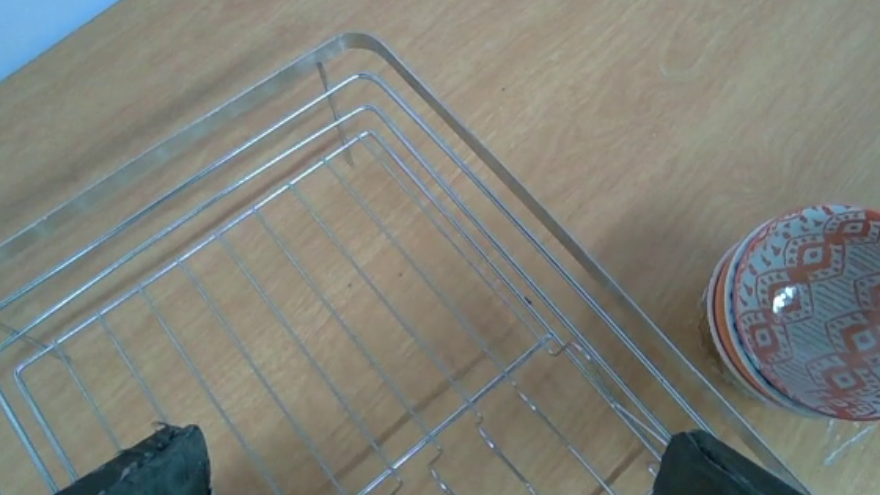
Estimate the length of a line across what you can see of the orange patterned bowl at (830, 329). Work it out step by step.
Real span ≈ 11.5 cm
Edge pixels: (820, 206), (820, 415)
Span in the image = 415 - 206 = 209 px
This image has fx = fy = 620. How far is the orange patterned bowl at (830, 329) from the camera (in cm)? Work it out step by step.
Distance = focal length × real span / span in the image = 620 × 11.5 / 209 = 34.1 cm
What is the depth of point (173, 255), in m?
0.43
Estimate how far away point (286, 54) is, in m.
0.49
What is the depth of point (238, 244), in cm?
43.7
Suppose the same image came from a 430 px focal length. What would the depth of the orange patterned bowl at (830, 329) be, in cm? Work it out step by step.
Distance = focal length × real span / span in the image = 430 × 11.5 / 209 = 23.7 cm
